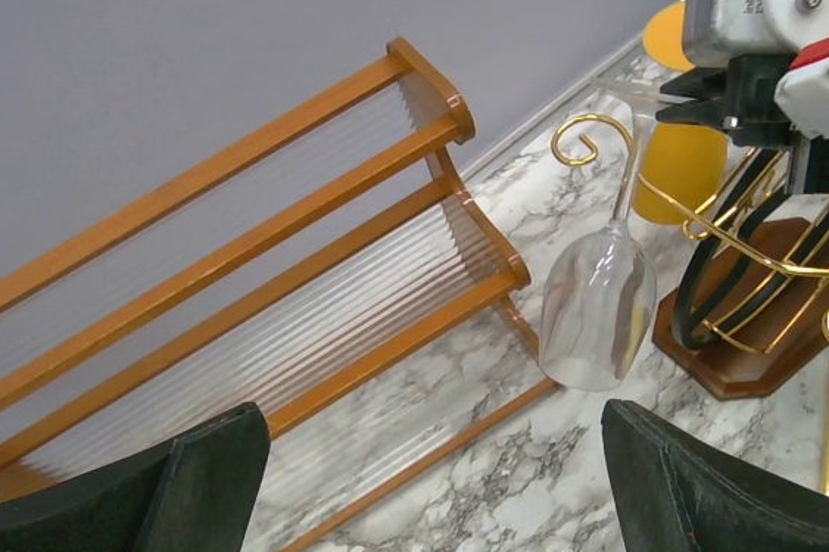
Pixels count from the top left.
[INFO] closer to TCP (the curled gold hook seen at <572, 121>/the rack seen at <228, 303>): curled gold hook
